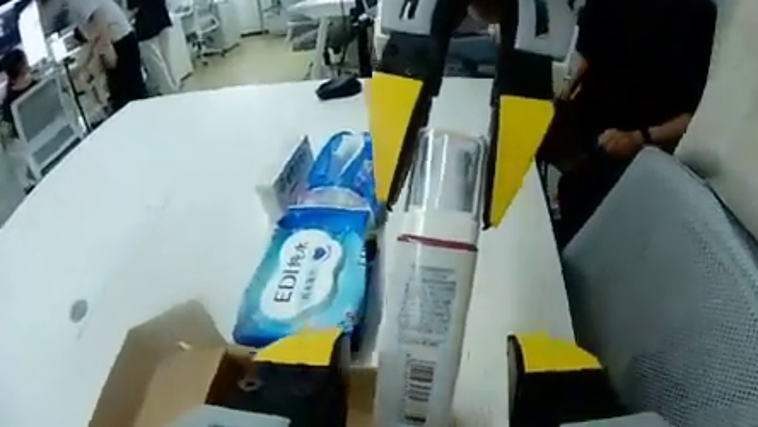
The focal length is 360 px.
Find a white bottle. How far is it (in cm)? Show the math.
Position in the image: (434, 257)
Opposite edges: (387, 284), (470, 295)
Span in the image = √((470 − 387)² + (295 − 284)²) = 84 px
Actual span ≈ 2.8 cm
Depth = focal length × actual span / span in the image = 360 × 2.8 / 84 = 12.0 cm
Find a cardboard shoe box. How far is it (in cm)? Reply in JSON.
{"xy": [176, 359], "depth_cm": 21.9}
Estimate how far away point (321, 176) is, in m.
0.419
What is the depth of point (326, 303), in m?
0.287
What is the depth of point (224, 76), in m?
2.992
